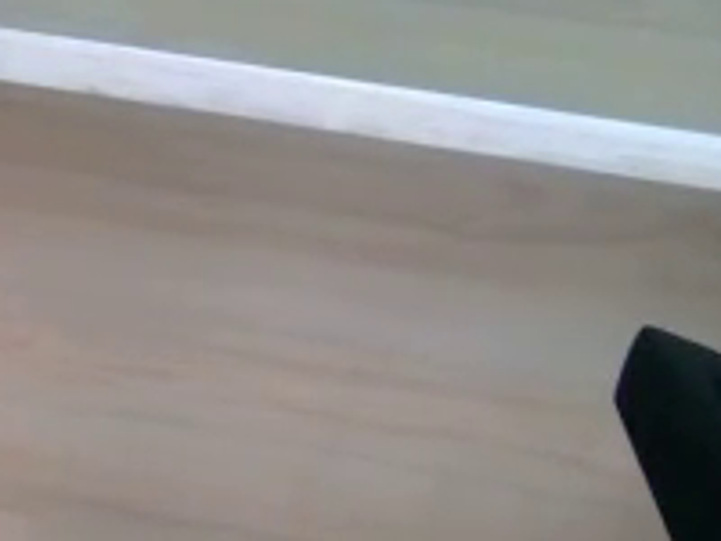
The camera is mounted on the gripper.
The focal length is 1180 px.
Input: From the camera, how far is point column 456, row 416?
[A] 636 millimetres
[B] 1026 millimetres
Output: B
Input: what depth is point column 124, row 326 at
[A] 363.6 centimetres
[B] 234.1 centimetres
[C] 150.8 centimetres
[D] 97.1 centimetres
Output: D
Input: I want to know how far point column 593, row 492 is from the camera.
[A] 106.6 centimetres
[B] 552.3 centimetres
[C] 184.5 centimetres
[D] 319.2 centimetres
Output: A
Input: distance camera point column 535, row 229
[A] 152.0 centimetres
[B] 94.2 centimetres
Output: B
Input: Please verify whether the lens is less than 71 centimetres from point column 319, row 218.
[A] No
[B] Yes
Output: A
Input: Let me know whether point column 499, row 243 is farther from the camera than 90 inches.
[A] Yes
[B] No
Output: B
